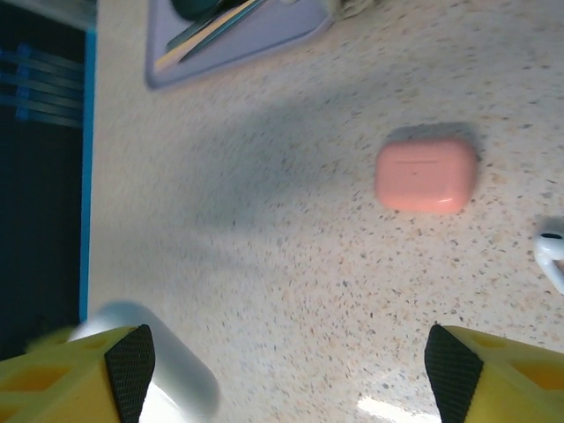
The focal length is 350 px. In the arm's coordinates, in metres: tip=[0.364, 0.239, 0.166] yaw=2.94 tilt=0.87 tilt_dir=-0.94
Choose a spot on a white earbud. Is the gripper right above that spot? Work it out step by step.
White earbud: pixel (549, 242)
Where the gripper would land: (456, 285)
Error right in the image ≈ 0.048 m
Error up in the image ≈ 0.025 m
Image right, in the arm's axes = (cos(yaw), sin(yaw)) = (cos(2.94), sin(2.94)) = (-0.980, 0.200)
Image up, in the arm's axes = (-sin(yaw), cos(yaw)) = (-0.200, -0.980)
Move = error right × image right + error up × image up = 0.048 × (-0.980, 0.200) + 0.025 × (-0.200, -0.980) = (-0.052, -0.015) m
Goal = tip + move = (0.364, 0.239) + (-0.052, -0.015) = (0.312, 0.224) m
Length of the move = √((-0.052)² + (-0.015)²) = 0.054 m
Lined up (within 0.02 m)? 0.054 ≥ 0.02, so no
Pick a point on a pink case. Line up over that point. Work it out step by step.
Pink case: pixel (424, 175)
Where the gripper would land: (456, 285)
Error right in the image ≈ -0.008 m
Error up in the image ≈ 0.066 m
Image right, in the arm's axes = (cos(yaw), sin(yaw)) = (cos(2.94), sin(2.94)) = (-0.980, 0.200)
Image up, in the arm's axes = (-sin(yaw), cos(yaw)) = (-0.200, -0.980)
Move = error right × image right + error up × image up = -0.008 × (-0.980, 0.200) + 0.066 × (-0.200, -0.980) = (-0.005, -0.066) m
Goal = tip + move = (0.364, 0.239) + (-0.005, -0.066) = (0.359, 0.173) m
Length of the move = √((-0.005)² + (-0.066)²) = 0.066 m
Lined up already (within 0.02 m)? 0.066 ≥ 0.02, so no
